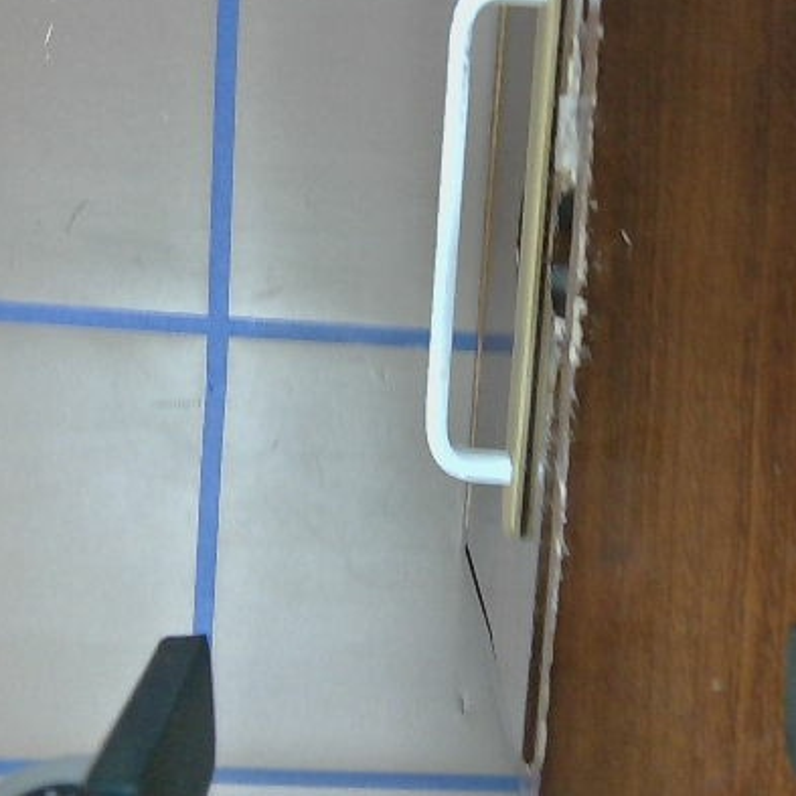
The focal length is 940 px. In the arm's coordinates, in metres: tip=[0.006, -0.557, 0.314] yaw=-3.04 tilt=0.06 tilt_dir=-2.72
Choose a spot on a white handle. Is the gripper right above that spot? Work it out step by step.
White handle: at (483, 466)
Where the gripper would land: (430, 439)
Gap right in the image ~ 0.018 m
Gap up in the image ~ -0.010 m
Image right, in the arm's axes = (cos(yaw), sin(yaw)) = (cos(-3.04), sin(-3.04)) = (-0.995, -0.101)
Image up, in the arm's axes = (-sin(yaw), cos(yaw)) = (0.101, -0.995)
Move = gap right * image right + gap up * image up = 0.018 * (-0.995, -0.101) + (-0.010) * (0.101, -0.995) = (-0.019, 0.008) m
New position = tip + move = (0.006, -0.557) + (-0.019, 0.008) = (-0.013, -0.549) m
Distance to move = sqrt((-0.019)**2 + 0.008**2) = 0.021 m
Lined up (within 0.02 m)? 0.021 >= 0.02, so no
